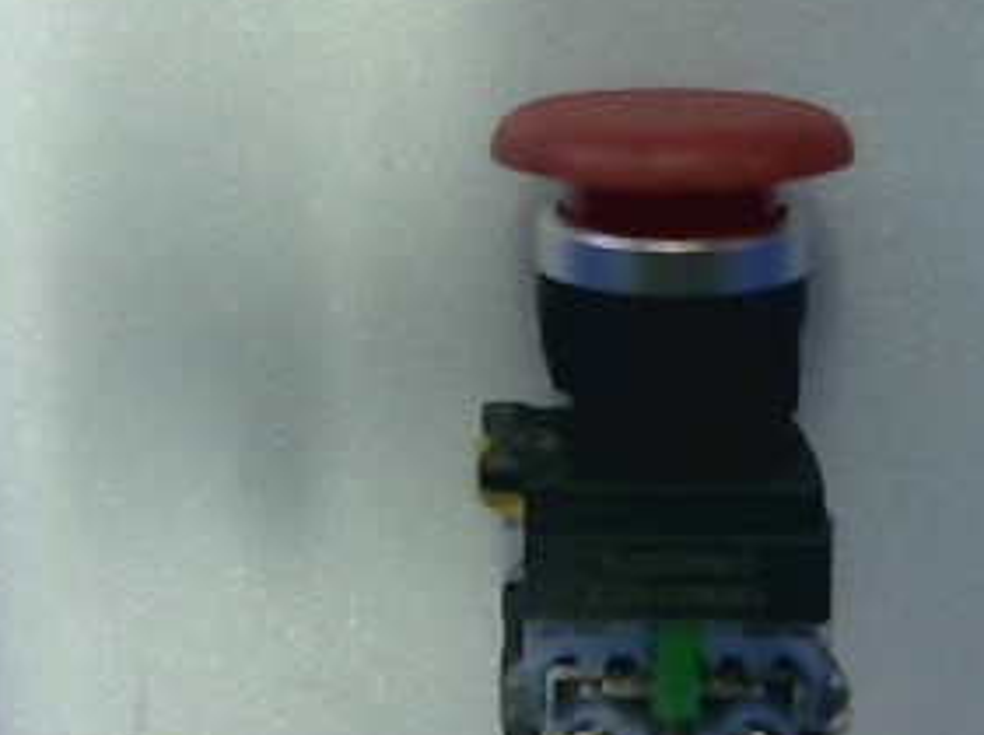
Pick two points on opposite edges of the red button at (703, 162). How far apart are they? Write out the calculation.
True size ≈ 3.6 cm
Edges: (502, 162), (849, 162)
Size in pixels = 849 − 502 = 347 px
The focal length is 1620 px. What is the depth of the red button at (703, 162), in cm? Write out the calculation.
Depth = focal length × true size ÷ size in pixels = 1620 × 3.6 ÷ 347 = 16.8 cm
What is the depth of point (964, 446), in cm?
19.9
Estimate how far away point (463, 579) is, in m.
0.201
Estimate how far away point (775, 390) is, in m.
0.173
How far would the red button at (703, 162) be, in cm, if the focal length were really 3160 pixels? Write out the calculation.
Depth = focal length × true size ÷ size in pixels = 3160 × 3.6 ÷ 347 = 32.8 cm
